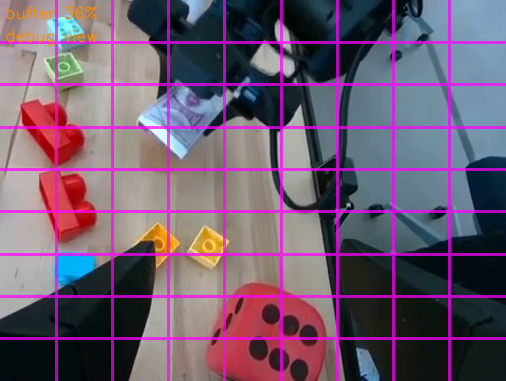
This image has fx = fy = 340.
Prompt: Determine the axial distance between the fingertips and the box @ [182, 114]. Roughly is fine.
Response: about 11 inches

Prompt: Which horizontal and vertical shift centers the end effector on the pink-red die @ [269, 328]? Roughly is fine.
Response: 1 inch to the right and 6 inches down

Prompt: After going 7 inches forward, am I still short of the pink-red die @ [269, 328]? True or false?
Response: false

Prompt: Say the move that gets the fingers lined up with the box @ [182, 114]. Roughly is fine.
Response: 2 inches to the left and 0 inches up

